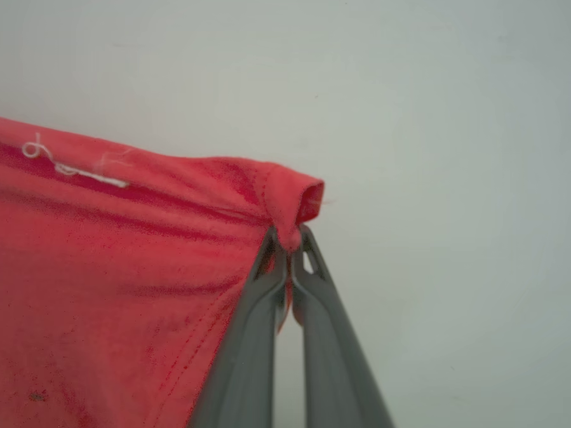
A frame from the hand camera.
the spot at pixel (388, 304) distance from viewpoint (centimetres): 31.6
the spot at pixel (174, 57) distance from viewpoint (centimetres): 23.2
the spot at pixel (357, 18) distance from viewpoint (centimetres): 22.5
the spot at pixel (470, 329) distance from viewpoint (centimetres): 32.5
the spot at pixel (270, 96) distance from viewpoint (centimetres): 24.0
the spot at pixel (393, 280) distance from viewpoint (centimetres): 30.3
